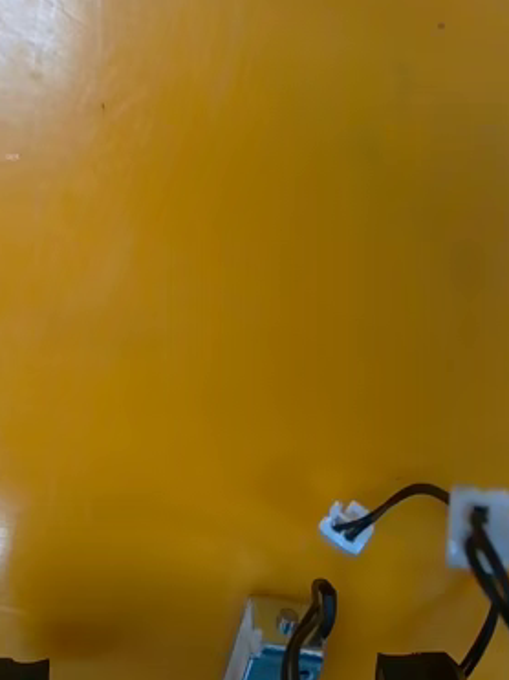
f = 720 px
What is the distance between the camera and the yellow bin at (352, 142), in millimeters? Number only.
86
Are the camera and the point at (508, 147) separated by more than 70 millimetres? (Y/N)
Y.
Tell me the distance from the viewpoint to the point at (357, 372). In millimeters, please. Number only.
96
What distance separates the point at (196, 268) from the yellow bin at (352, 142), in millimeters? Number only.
24
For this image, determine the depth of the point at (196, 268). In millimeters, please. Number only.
90
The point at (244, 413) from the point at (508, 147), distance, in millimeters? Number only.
47
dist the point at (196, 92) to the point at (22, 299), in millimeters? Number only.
33
